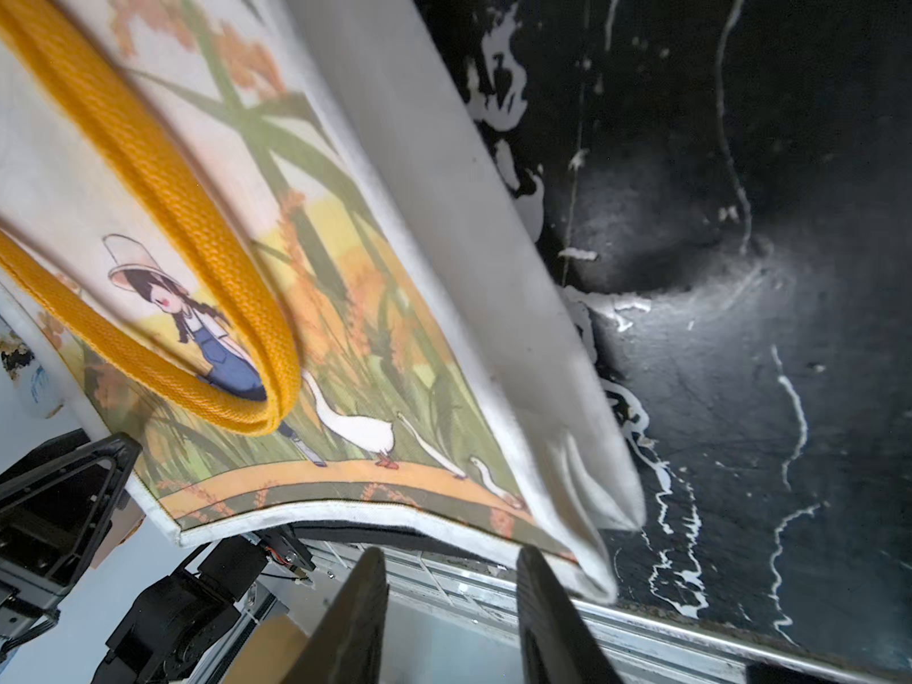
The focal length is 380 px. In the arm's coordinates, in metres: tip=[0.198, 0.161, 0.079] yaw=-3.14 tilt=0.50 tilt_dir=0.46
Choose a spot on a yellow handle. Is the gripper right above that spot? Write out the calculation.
Yellow handle: at (56, 53)
Spot straight below the gripper: (507, 449)
Offset right in the image ≈ -0.111 m
Offset up in the image ≈ 0.094 m
Image right, in the arm's axes = (cos(yaw), sin(yaw)) = (cos(-3.14), sin(-3.14)) = (-1.000, -0.002)
Image up, in the arm's axes = (-sin(yaw), cos(yaw)) = (0.002, -1.000)
Move = offset right × image right + offset up × image up = -0.111 × (-1.000, -0.002) + 0.094 × (0.002, -1.000) = (0.111, -0.094) m
Target = tip + move = (0.198, 0.161) + (0.111, -0.094) = (0.309, 0.067) m
Distance to move = √(0.111² + (-0.094)²) = 0.145 m
Lined up (within 0.02 m)? 0.145 ≥ 0.02, so no
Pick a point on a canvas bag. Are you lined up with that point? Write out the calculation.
Canvas bag: at (489, 480)
Spot straight below the gripper: (507, 449)
Offset right in the image ≈ -0.006 m
Offset up in the image ≈ -0.026 m
Image right, in the arm's axes = (cos(yaw), sin(yaw)) = (cos(-3.14), sin(-3.14)) = (-1.000, -0.002)
Image up, in the arm's axes = (-sin(yaw), cos(yaw)) = (0.002, -1.000)
Move = offset right × image right + offset up × image up = -0.006 × (-1.000, -0.002) + (-0.026) × (0.002, -1.000) = (0.006, 0.026) m
Target = tip + move = (0.198, 0.161) + (0.006, 0.026) = (0.204, 0.187) m
Distance to move = √(0.006² + 0.026²) = 0.027 m
Lined up (within 0.02 m)? 0.027 ≥ 0.02, so no
